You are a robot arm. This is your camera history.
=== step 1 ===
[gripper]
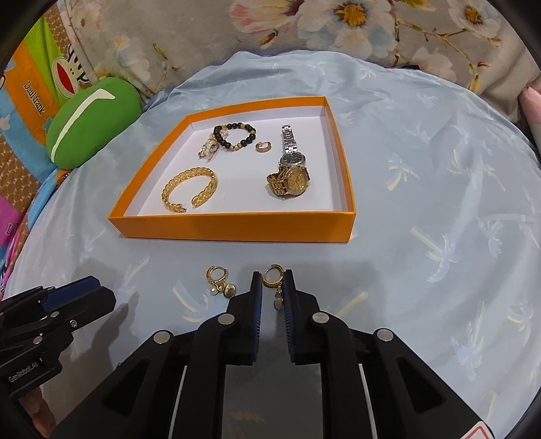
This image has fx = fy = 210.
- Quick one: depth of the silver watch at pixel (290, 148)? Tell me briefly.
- Roughly 20.0 cm from the viewpoint.
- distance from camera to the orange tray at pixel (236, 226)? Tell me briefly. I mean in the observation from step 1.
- Estimated at 13.5 cm.
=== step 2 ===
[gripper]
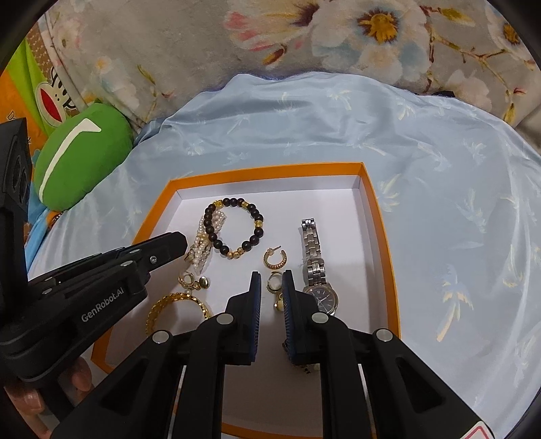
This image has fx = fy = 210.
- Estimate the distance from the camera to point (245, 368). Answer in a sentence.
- Point (245, 368) sits about 11.2 cm away.
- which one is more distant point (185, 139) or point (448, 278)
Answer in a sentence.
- Point (185, 139) sits farther back.
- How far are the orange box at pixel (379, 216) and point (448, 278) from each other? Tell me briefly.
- Estimated: 8.0 cm.
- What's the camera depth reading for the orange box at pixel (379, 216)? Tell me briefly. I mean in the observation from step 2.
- Estimated at 13.2 cm.
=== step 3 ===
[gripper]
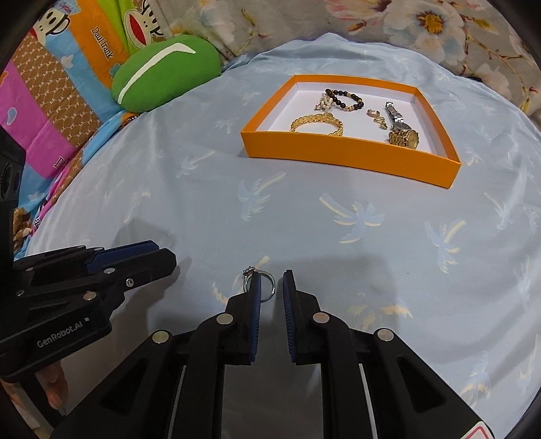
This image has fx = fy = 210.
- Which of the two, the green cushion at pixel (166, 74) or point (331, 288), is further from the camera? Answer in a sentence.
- My answer is the green cushion at pixel (166, 74).
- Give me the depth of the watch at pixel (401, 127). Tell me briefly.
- Looks like 18.8 cm.
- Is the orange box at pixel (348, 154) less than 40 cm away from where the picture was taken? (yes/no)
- Yes.
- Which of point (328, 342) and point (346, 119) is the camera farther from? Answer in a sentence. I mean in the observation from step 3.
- Point (346, 119) is farther.
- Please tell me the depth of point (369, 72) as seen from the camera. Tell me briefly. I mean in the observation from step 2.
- 26.6 cm.
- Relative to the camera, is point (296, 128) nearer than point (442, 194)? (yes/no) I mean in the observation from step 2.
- No.
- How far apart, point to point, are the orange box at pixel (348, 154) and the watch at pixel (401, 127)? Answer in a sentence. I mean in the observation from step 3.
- The distance is about 10.3 cm.
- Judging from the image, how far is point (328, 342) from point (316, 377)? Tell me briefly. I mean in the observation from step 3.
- About 5.1 cm apart.
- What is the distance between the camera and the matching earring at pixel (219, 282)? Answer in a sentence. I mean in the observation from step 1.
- It's roughly 13.3 cm from the lens.
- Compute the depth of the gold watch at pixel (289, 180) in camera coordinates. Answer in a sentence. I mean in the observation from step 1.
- That's 16.0 cm.
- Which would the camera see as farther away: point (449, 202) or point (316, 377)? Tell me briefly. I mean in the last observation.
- Looks like point (449, 202).
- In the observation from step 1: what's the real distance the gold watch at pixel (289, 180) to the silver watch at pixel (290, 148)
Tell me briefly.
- Looks like 5.9 cm.
